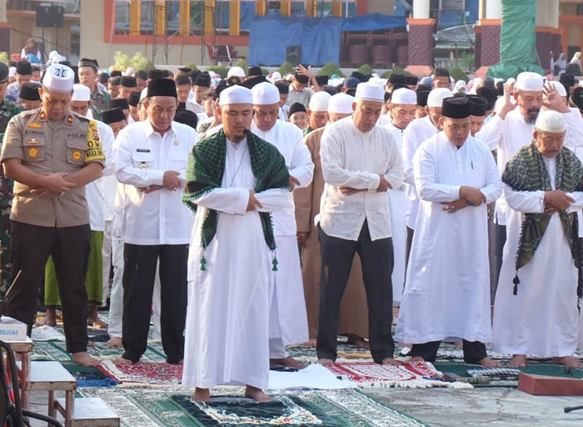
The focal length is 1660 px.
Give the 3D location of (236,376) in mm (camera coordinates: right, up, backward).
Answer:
(-292, -870, -8875)

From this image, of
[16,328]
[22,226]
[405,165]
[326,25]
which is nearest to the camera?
[16,328]

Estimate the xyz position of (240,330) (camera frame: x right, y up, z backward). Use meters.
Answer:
(-0.27, -0.62, -8.86)

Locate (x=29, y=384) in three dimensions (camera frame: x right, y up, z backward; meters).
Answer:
(-1.13, -0.74, -7.15)

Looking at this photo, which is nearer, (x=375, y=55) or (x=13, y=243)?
(x=13, y=243)

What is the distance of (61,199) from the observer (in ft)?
32.5

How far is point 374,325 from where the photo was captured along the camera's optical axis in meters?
10.7

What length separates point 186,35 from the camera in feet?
170

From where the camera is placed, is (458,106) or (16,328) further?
(458,106)

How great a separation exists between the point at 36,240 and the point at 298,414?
7.00ft

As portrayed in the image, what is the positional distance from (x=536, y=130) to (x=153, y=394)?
3280 mm

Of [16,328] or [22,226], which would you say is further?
[22,226]

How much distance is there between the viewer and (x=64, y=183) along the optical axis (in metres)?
9.74

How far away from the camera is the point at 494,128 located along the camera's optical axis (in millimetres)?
12759

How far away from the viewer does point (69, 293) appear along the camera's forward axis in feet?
32.9

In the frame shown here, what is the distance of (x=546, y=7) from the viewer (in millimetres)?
42074

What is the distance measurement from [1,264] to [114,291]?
1.42 meters

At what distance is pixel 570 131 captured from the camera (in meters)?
12.6

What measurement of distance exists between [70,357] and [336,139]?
86.0 inches

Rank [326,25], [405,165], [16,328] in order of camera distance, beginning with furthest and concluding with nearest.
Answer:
[326,25] → [405,165] → [16,328]

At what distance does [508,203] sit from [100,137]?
113 inches

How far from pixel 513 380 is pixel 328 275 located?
1.37 m

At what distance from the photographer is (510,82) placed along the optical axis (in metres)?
14.5
